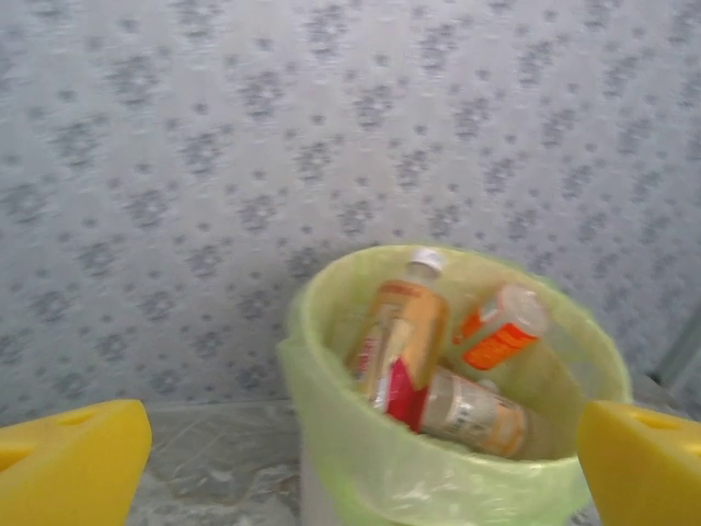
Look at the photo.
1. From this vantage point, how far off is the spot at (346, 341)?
16.0 inches
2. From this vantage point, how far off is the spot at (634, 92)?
20.1 inches
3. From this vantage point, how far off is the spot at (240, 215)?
19.1 inches
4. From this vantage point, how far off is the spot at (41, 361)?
20.8 inches
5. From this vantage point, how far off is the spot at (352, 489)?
10.6 inches
